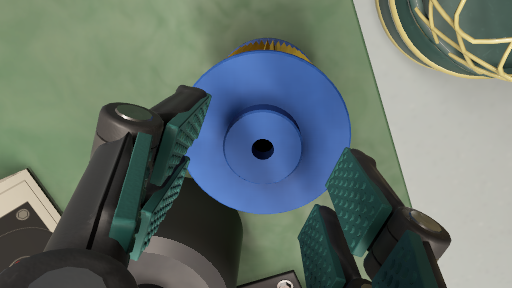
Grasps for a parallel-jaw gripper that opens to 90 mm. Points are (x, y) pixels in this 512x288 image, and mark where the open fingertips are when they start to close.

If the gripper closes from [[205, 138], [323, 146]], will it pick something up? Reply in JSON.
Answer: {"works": true}

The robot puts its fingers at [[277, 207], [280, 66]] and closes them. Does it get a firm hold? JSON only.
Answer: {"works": true}

